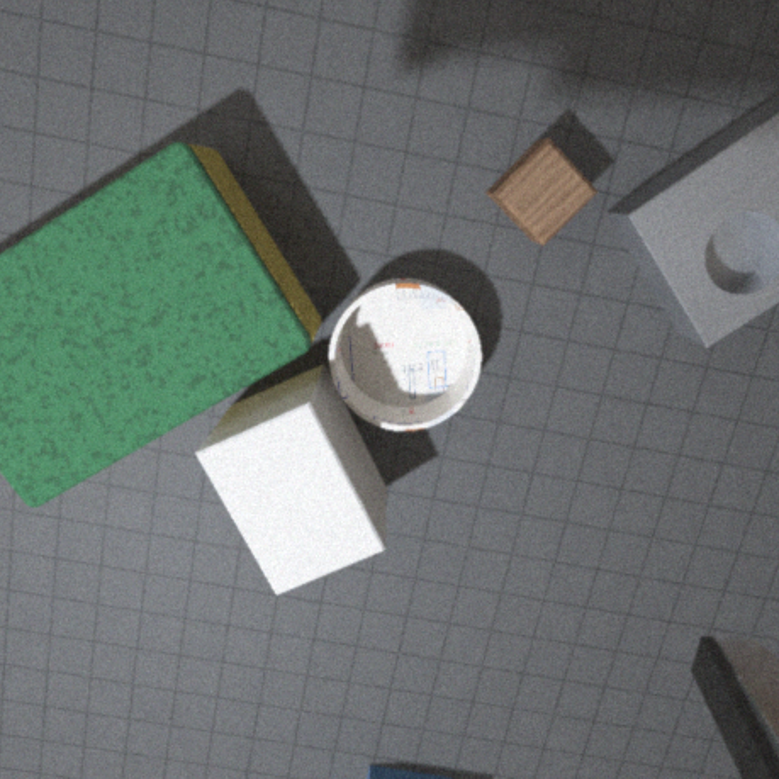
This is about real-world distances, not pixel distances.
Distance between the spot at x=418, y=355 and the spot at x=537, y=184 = 0.075 m
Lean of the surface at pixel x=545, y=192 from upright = 90 deg
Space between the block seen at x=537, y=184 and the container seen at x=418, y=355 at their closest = 0.034 m
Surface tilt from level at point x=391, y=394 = 1 deg
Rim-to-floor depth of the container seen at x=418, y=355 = 0.019 m
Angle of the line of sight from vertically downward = 16 deg
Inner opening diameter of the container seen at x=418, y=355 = 0.049 m
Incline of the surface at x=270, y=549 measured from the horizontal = 0 deg
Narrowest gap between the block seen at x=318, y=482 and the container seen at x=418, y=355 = 0.004 m
